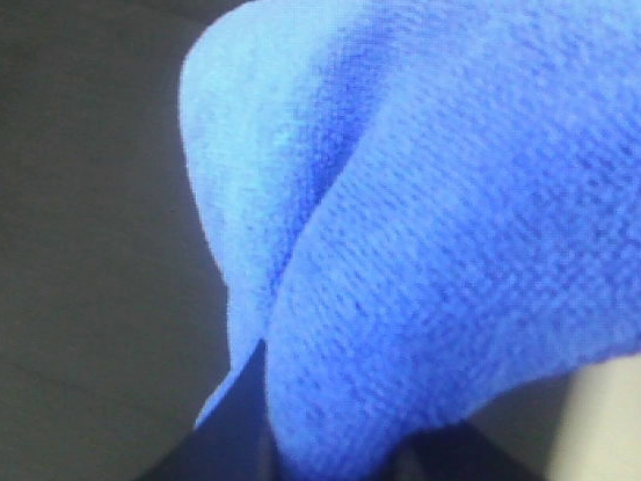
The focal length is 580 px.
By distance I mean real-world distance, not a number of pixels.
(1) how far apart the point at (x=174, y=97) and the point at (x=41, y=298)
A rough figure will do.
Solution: 18 cm
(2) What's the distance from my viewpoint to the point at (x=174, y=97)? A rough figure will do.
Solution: 45 cm
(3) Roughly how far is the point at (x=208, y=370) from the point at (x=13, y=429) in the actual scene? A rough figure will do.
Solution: 14 cm
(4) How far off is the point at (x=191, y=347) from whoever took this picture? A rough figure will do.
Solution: 41 cm
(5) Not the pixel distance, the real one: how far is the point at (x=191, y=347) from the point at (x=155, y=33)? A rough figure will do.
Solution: 25 cm
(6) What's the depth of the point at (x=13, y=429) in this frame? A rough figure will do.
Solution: 40 cm
